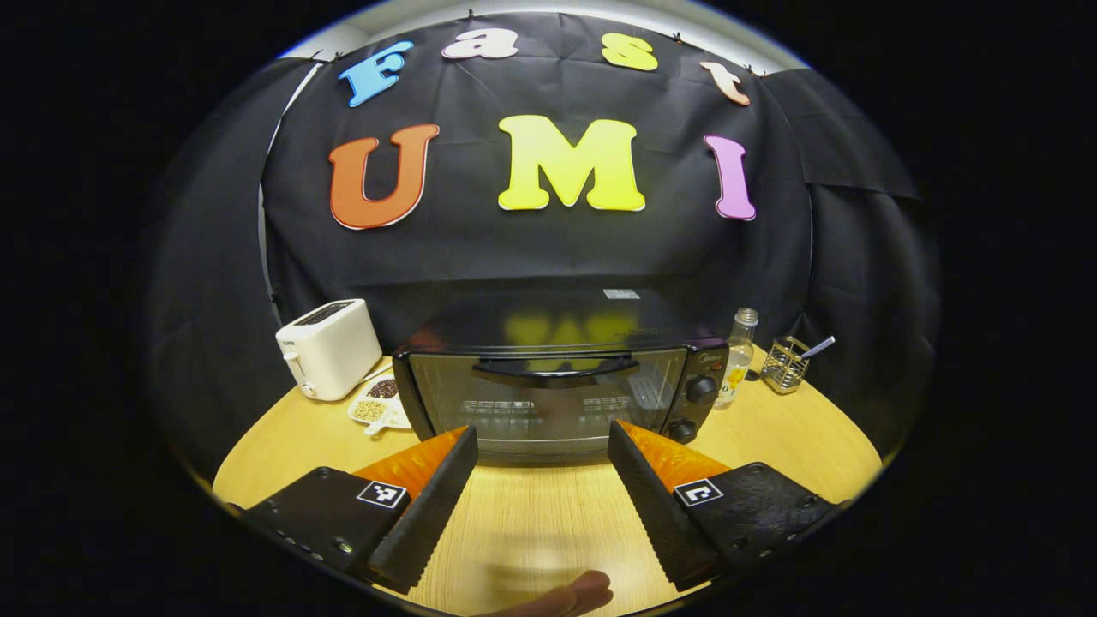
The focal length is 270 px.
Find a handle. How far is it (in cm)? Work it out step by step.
Position in the image: (504, 371)
Opposite edges: (474, 375), (637, 371)
Size in the image = √((637 − 474)² + (375 − 371)²) = 163 px
Actual size ≈ 13.3 cm
Depth = focal length × actual size / size in the image = 270 × 13.3 / 163 = 22.0 cm
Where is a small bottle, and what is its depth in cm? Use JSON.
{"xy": [740, 341], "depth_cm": 31.4}
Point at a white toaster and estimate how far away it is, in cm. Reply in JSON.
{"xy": [329, 345], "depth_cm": 34.8}
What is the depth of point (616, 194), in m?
0.53
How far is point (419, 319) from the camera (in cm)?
57.1
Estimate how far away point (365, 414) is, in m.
0.33
